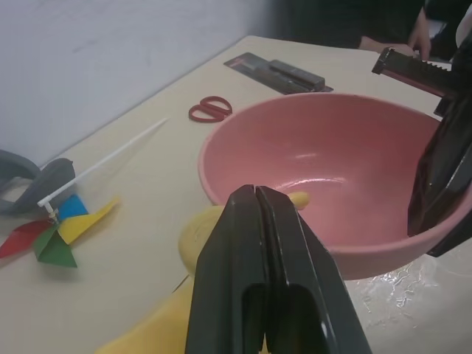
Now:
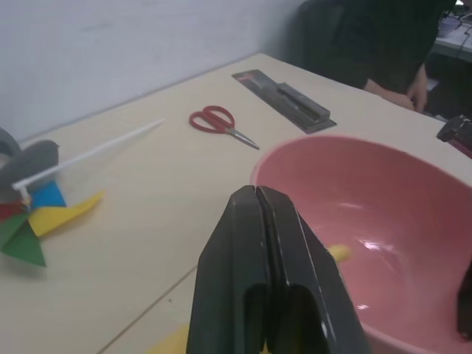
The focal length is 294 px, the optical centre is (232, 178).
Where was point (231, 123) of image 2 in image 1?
[228, 110]
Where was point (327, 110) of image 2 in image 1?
[321, 78]
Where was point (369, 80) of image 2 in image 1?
[363, 37]
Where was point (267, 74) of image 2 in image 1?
[258, 54]
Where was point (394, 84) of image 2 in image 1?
[390, 36]
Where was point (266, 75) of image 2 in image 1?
[257, 56]
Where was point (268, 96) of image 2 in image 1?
[262, 76]
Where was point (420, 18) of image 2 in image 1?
out of view
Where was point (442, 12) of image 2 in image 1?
out of view
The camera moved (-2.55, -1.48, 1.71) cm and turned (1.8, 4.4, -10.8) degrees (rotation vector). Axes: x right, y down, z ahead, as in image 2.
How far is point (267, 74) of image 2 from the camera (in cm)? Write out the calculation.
Same point in image 1: (258, 54)
Lens distortion: small
Without the rotation = (258, 54) rotated by (-1.8, -4.4, 10.8) degrees = (257, 70)
Disparity in x = 257 − 267 = -10 px
Pixels from centre = 257 − 232 = 25 px
Depth = (focal length × move right − pixels from centre × move ahead) ÷ disparity = (294 × (-2.55) − 25 × 1.71) ÷ (-10) = (-749.7 − 42.75) ÷ (-10) = -792.45 ÷ (-10) = 79.2 cm
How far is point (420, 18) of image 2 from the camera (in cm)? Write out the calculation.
Same point in image 1: out of view, so can't triangulate
Depth ≈ 85.3 cm
